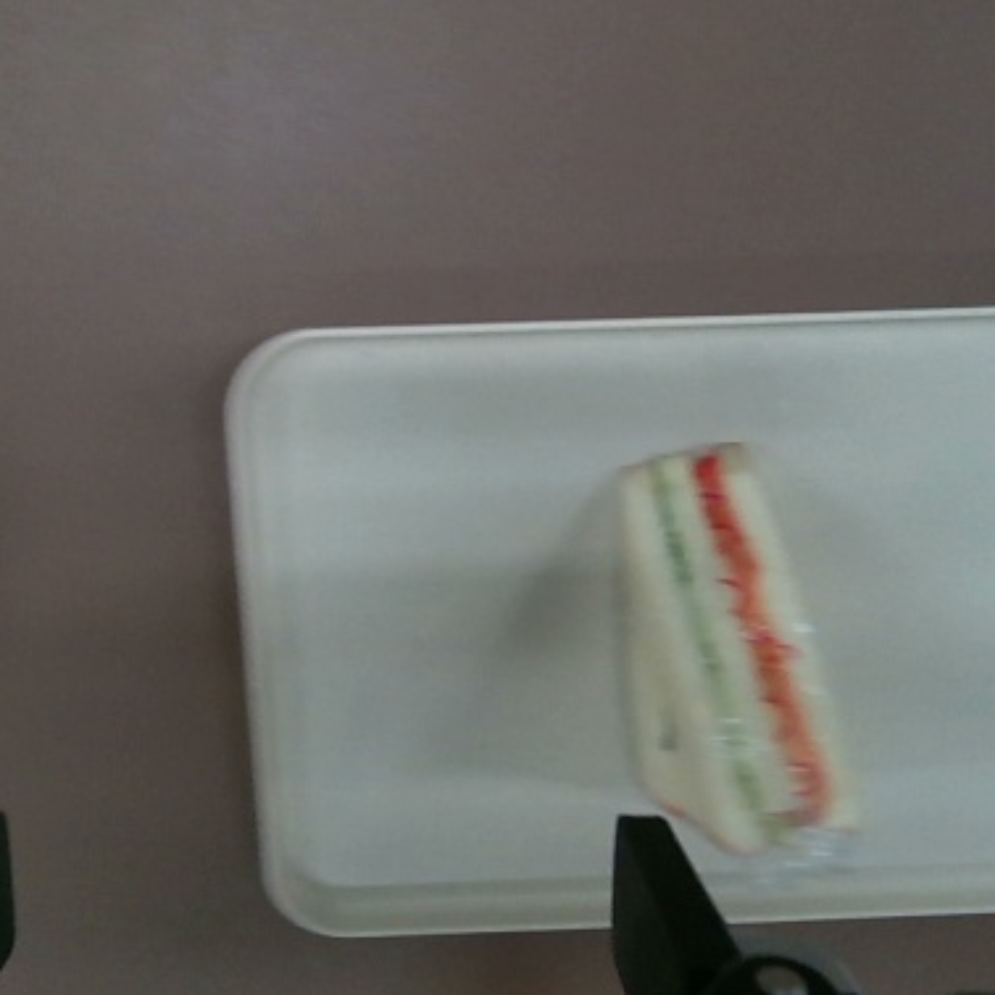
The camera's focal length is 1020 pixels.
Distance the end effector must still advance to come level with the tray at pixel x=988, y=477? The tray at pixel x=988, y=477: 24.3 centimeters.
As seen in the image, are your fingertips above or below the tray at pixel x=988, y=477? In the image, the fingertips are below the tray at pixel x=988, y=477.
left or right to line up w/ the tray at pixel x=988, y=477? Right, as far as I can tell.
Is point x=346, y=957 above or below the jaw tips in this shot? Point x=346, y=957 appears below the jaw tips in the shot.
